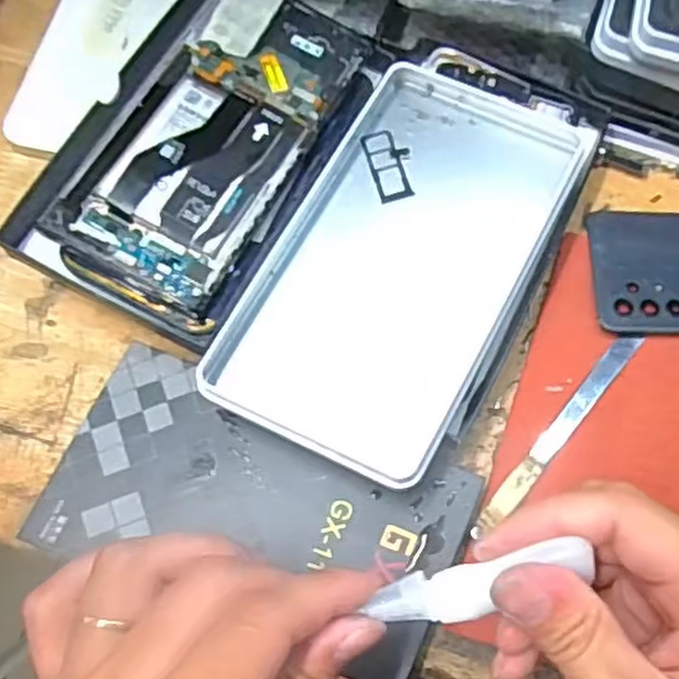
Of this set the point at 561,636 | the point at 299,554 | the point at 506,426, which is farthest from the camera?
the point at 506,426

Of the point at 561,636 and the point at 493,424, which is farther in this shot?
the point at 493,424

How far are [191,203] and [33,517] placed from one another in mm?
147

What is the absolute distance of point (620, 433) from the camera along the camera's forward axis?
32.3cm

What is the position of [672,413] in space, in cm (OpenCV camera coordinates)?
(15.4, 3.4, 32.5)

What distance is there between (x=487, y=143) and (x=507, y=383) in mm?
112

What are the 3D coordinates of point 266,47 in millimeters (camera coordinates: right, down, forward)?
(-31, -133, 370)

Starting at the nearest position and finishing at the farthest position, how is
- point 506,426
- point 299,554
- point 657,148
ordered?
point 299,554 → point 506,426 → point 657,148

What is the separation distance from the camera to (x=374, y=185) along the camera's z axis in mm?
348

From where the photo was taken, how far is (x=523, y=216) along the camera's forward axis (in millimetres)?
335

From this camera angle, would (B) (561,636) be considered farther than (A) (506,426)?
No

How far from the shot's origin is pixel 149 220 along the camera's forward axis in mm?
336

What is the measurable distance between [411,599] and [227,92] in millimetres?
246

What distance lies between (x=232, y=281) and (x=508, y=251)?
12.1 centimetres

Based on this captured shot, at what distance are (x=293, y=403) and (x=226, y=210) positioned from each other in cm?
9.3

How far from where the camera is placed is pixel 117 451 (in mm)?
327

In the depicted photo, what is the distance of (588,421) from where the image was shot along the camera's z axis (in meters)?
0.326

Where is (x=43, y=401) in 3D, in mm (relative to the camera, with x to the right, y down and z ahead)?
(-131, 30, 355)

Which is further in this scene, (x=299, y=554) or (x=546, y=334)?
(x=546, y=334)

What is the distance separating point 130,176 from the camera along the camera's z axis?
0.341 m

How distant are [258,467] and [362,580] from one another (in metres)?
0.105

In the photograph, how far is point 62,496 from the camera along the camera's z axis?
0.320 meters

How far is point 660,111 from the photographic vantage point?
369mm
